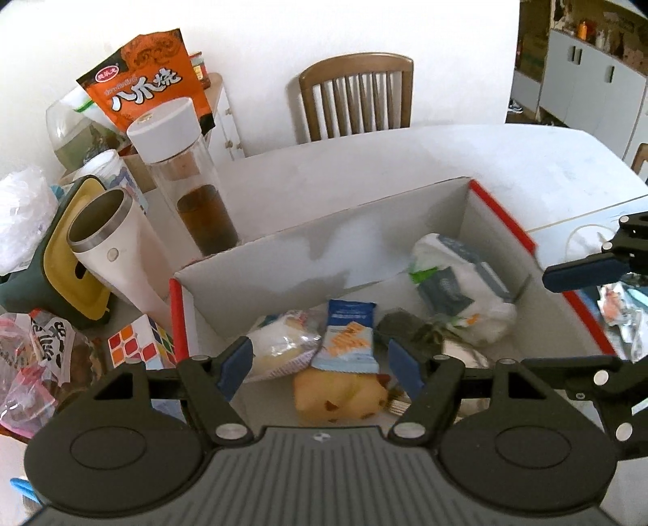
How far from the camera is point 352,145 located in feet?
1.621

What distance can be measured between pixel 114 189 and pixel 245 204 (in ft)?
0.651

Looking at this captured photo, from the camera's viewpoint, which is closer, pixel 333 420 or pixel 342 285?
pixel 333 420

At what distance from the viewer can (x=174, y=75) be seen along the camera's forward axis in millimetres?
383

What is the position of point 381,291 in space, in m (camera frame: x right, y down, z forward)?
(0.062, 0.022, 0.308)

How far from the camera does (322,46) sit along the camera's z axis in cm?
83.6

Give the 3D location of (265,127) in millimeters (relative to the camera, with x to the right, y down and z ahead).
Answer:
(-209, -537, 1039)

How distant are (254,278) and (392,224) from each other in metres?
0.127

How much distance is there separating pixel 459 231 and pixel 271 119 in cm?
95.2

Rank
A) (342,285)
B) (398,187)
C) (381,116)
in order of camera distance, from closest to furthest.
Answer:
(342,285) < (398,187) < (381,116)

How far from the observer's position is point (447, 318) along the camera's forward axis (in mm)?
238

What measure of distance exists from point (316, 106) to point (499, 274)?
902 mm

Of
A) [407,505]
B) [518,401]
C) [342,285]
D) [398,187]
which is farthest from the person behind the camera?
[398,187]

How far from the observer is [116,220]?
23.8cm

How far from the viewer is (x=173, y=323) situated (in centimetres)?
19.1

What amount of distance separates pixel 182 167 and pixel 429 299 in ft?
0.829

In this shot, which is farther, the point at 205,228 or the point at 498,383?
the point at 205,228

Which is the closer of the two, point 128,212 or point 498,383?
point 498,383

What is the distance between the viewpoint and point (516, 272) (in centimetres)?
22.4

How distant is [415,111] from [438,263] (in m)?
1.098

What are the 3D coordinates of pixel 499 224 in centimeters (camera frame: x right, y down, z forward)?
(15.4, -3.9, 22.7)

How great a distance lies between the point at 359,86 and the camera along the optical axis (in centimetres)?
92.7

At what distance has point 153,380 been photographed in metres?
0.083
